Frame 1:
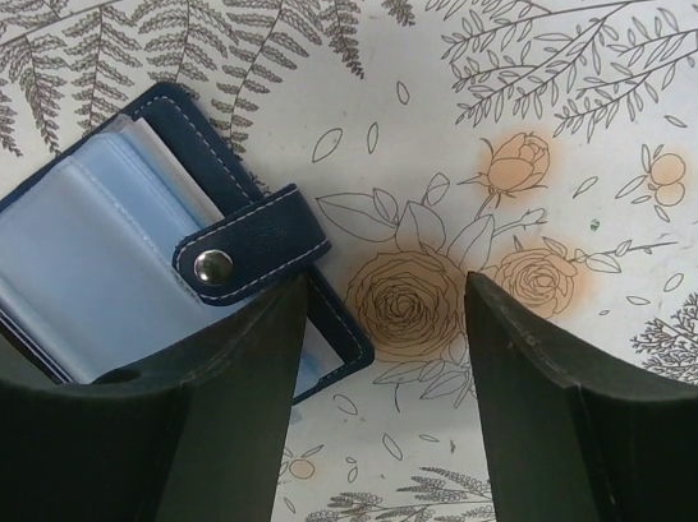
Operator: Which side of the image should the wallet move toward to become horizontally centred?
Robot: right
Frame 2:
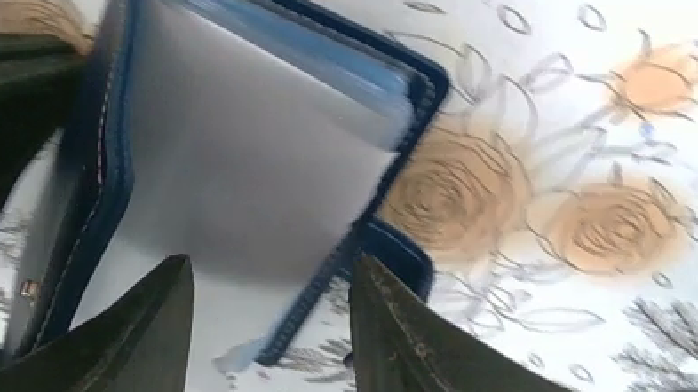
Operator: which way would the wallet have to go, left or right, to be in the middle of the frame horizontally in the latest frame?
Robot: right
